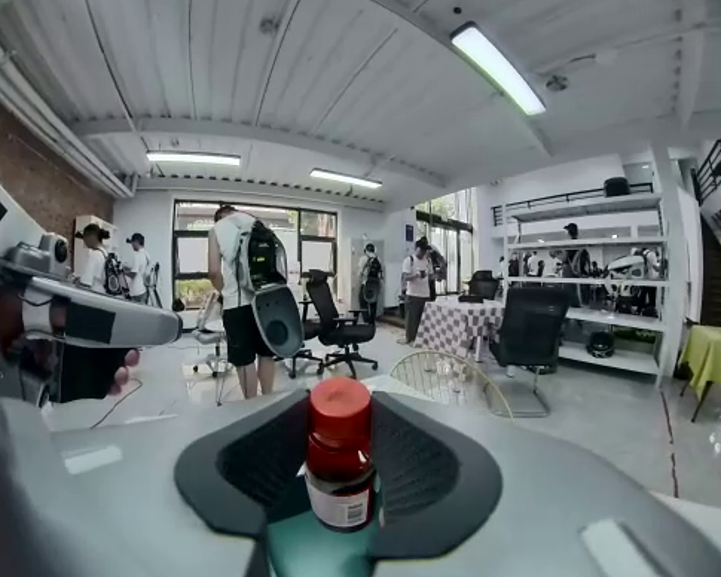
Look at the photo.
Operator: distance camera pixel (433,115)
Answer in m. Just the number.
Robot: 2.19
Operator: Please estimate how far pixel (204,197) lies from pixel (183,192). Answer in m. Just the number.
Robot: 0.44
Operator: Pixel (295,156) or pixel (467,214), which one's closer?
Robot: pixel (295,156)
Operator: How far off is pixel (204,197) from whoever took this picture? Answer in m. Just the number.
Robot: 3.70
